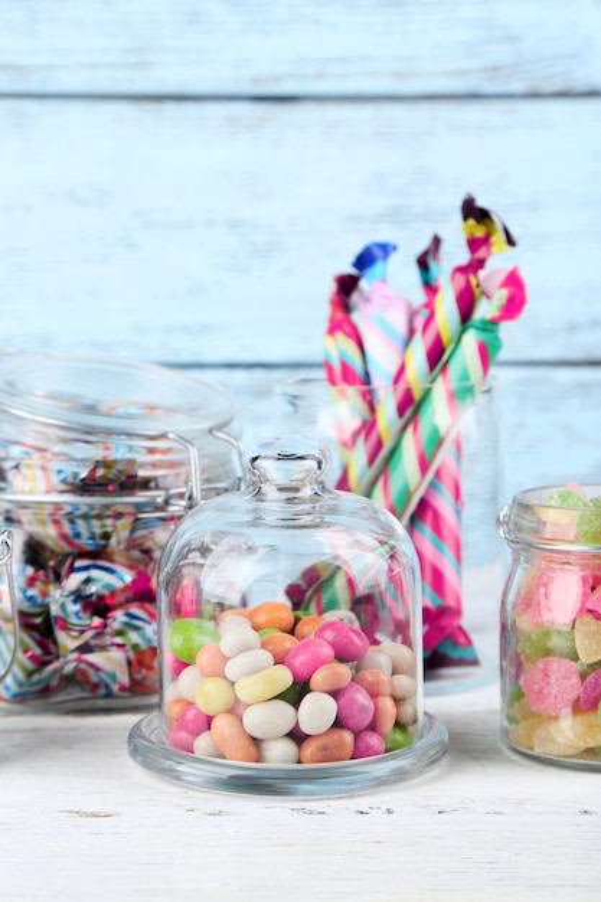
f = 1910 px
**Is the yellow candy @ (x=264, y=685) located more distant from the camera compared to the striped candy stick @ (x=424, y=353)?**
No

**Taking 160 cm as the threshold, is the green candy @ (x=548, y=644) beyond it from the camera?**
No

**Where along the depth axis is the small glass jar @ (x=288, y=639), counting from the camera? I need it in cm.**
The camera is 65.0 cm from the small glass jar @ (x=288, y=639).

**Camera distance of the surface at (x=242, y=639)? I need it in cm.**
The depth is 65.1 cm.

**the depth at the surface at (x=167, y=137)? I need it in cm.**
Roughly 92.0 cm.

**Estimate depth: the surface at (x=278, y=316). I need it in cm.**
Its depth is about 93.4 cm.

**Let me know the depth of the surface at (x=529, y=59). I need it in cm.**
The camera is 92.3 cm from the surface at (x=529, y=59).

